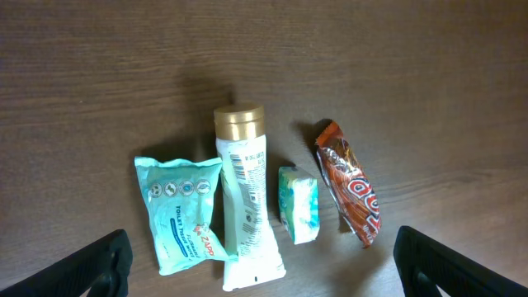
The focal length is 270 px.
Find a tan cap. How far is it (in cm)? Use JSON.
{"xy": [239, 118], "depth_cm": 24.4}
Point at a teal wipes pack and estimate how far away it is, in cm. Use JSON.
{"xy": [178, 181], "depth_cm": 25.2}
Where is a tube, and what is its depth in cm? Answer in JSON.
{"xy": [257, 268], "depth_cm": 30.5}
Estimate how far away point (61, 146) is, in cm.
24.5
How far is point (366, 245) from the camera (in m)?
0.35
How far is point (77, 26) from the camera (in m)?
0.23
